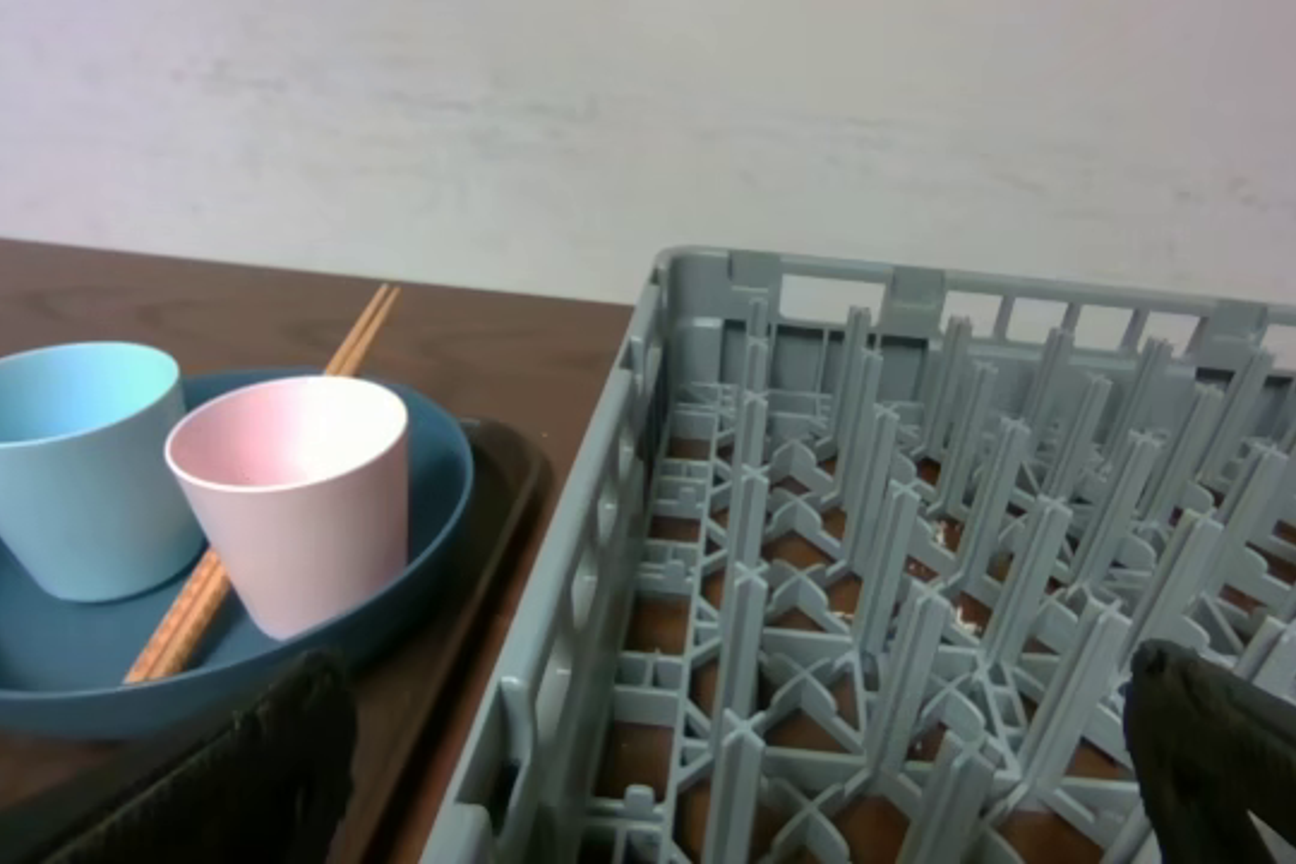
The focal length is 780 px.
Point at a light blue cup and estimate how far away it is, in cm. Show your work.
Location: (70, 406)
Opposite edges: (59, 345), (93, 600)
Size in the image = sqrt((93 - 59)**2 + (600 - 345)**2) = 257 px
Physical size ~ 10.0 cm
Distance from the camera = focal length * physical size / size in the image = 780 * 10.0 / 257 = 30.4 cm
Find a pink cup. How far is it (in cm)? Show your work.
Location: (289, 454)
Opposite edges: (259, 384), (369, 594)
Size in the image = sqrt((369 - 259)**2 + (594 - 384)**2) = 237 px
Physical size ~ 9.0 cm
Distance from the camera = focal length * physical size / size in the image = 780 * 9.0 / 237 = 29.6 cm
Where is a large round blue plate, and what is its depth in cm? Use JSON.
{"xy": [49, 649], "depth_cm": 28.6}
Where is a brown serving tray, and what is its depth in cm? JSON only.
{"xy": [13, 764], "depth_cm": 25.1}
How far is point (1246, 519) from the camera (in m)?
0.350
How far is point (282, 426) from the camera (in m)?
0.299
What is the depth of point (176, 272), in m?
0.595
